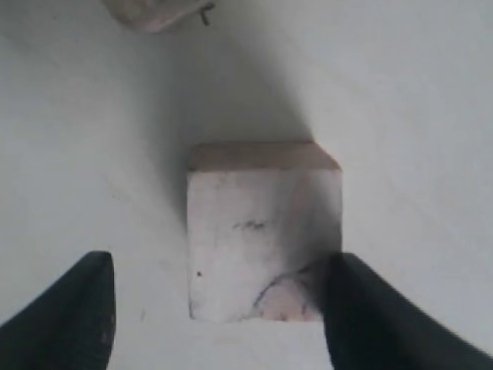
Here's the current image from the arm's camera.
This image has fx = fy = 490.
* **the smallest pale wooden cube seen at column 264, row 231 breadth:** 37mm.
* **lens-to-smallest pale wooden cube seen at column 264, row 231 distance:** 119mm.
